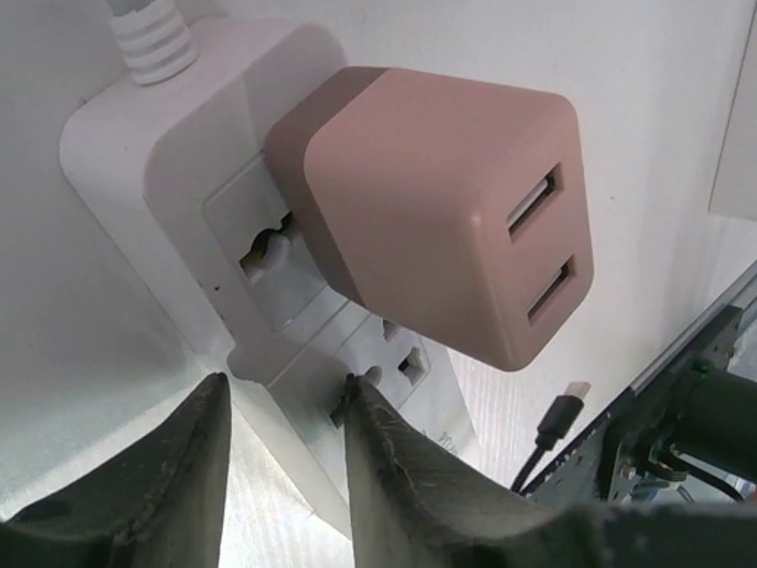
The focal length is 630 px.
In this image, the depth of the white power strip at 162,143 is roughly 0.096 m.
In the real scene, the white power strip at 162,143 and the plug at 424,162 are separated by 0.039 m, point to point.
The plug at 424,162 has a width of 0.050 m.
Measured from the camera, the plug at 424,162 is 0.085 m away.
